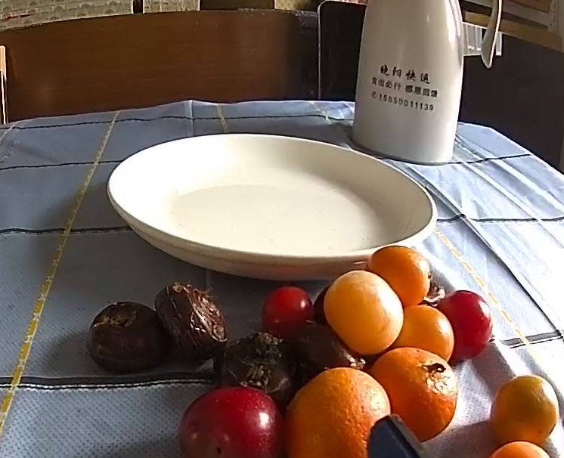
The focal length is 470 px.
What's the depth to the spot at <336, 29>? Roughly 48.1 in
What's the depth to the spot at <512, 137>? Roughly 57.2 in
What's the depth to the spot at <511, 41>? Roughly 52.8 in
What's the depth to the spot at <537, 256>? Roughly 15.1 in
